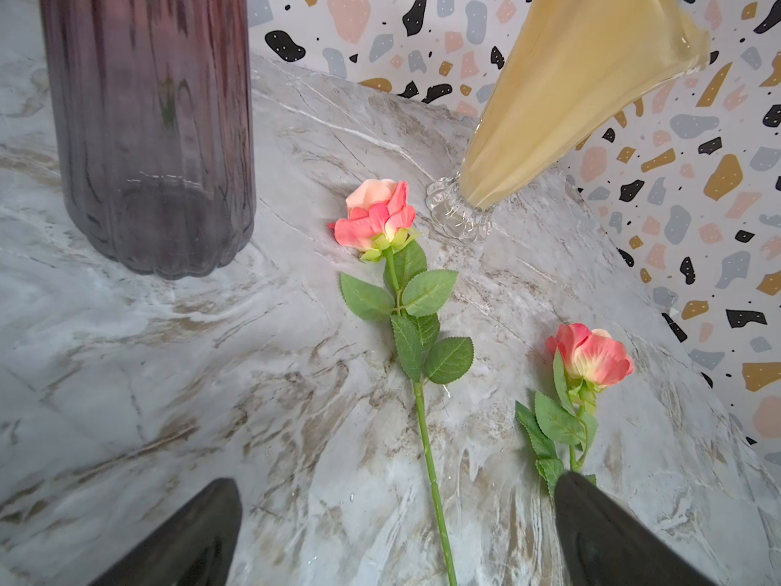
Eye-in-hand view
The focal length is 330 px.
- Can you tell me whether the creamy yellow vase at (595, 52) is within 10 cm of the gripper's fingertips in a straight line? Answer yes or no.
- No
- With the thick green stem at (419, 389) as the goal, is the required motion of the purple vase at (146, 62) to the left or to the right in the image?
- Right
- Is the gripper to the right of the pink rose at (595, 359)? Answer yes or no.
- No
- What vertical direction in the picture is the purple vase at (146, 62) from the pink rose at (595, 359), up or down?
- Up
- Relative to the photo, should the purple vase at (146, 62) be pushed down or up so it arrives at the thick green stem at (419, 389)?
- Down
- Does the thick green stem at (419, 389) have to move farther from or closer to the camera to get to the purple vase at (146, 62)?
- Closer
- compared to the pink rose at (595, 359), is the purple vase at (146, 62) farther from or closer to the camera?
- Closer
